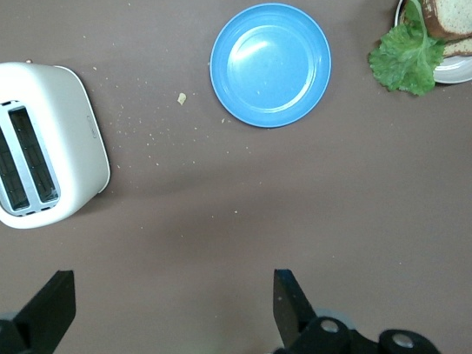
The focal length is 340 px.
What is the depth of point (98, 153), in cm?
55.0
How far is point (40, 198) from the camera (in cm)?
45.0
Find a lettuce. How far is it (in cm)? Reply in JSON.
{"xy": [407, 56], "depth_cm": 52.6}
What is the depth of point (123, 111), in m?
0.588
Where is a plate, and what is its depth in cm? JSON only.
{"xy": [269, 64], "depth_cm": 56.3}
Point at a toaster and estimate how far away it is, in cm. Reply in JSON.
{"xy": [24, 115], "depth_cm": 46.1}
